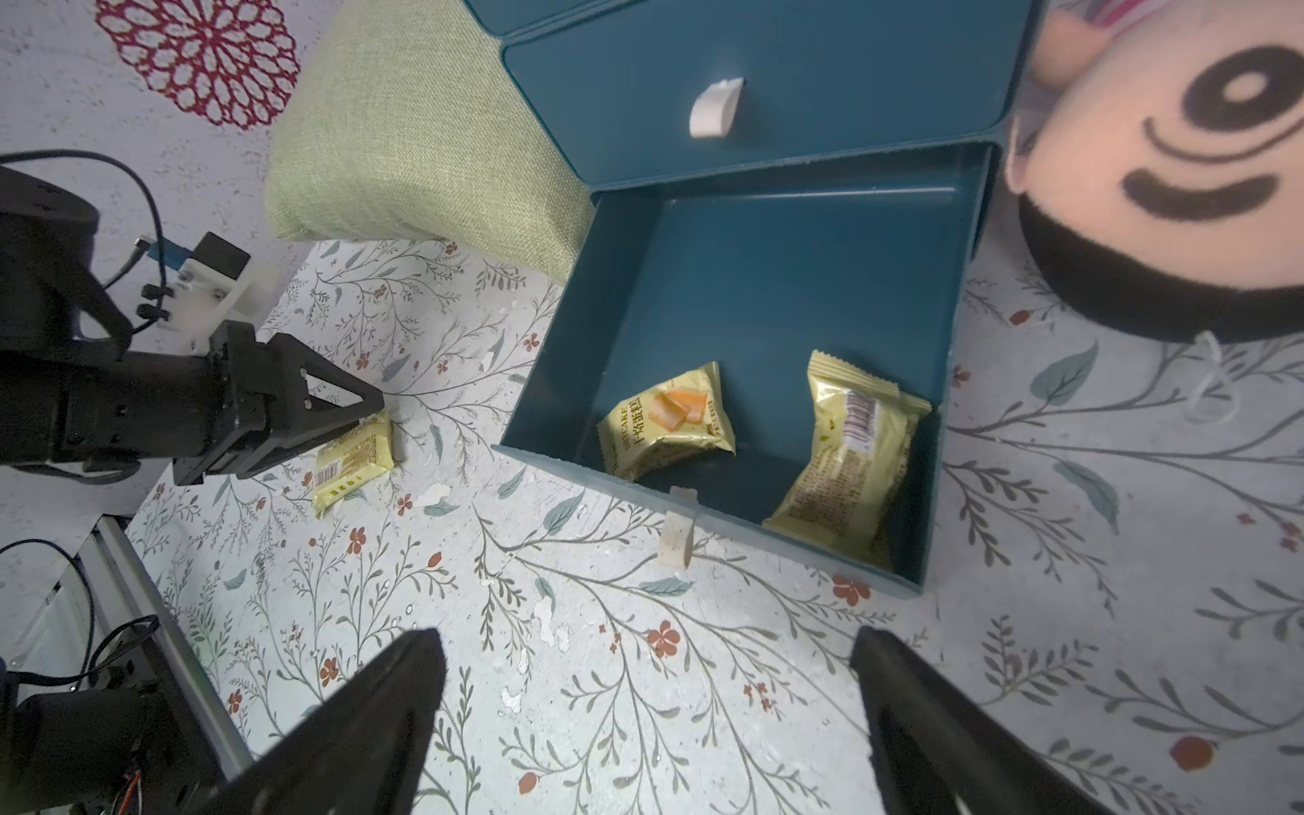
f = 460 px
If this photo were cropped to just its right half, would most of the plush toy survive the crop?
Yes
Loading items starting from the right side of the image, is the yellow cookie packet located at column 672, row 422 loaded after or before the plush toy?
After
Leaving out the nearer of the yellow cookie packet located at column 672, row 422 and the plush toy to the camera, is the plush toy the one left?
No
